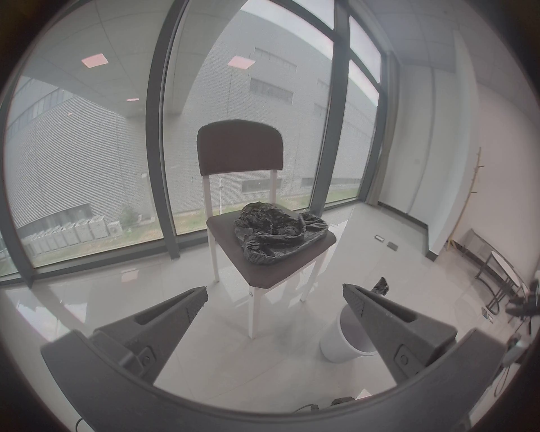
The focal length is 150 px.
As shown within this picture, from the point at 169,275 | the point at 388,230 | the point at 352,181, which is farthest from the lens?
the point at 352,181

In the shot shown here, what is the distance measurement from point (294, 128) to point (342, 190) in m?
1.35

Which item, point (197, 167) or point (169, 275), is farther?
point (197, 167)

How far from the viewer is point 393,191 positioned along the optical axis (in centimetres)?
218.5

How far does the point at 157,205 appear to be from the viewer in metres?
0.66

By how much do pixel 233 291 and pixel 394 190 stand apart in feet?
10.00

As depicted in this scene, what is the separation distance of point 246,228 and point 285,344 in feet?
1.78

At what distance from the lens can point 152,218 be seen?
809mm

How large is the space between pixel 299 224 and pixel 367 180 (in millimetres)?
2599

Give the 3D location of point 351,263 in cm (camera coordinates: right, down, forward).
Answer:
(63.9, 36.6, 101.3)

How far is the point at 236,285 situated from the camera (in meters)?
0.76

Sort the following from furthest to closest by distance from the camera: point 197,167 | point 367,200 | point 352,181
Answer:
point 367,200
point 352,181
point 197,167

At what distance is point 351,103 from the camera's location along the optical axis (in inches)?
53.83

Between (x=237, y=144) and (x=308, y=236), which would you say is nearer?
(x=308, y=236)

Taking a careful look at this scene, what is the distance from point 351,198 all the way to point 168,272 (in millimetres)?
2698

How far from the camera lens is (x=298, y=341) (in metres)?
0.52

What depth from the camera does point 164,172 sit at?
28.70 inches

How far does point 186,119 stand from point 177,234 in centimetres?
78.2

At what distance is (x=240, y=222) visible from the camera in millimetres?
473

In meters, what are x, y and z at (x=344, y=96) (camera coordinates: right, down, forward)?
(0.731, -1.163, 1.060)

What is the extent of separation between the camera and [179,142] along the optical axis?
2.401ft

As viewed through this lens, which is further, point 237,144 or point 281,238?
point 237,144

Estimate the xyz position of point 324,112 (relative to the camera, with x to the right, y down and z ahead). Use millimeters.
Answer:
(562, -1070, 1240)
